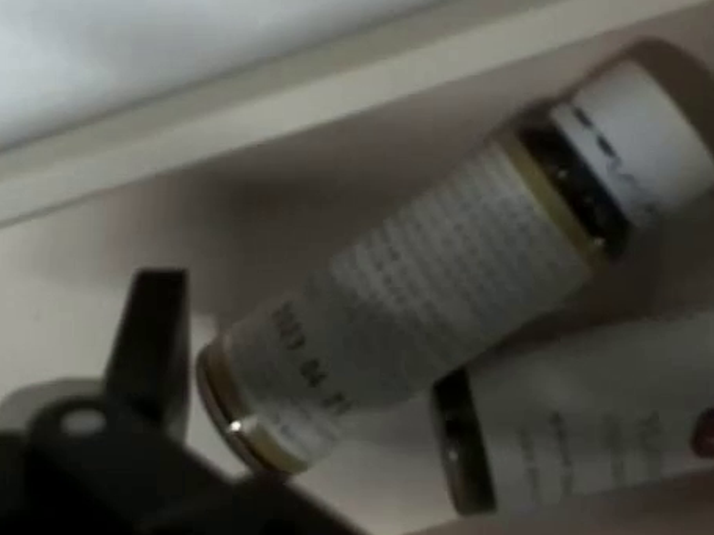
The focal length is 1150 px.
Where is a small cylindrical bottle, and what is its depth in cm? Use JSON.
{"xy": [480, 254], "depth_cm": 16.2}
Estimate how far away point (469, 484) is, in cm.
17.1
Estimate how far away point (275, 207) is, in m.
0.178
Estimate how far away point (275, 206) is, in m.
0.178
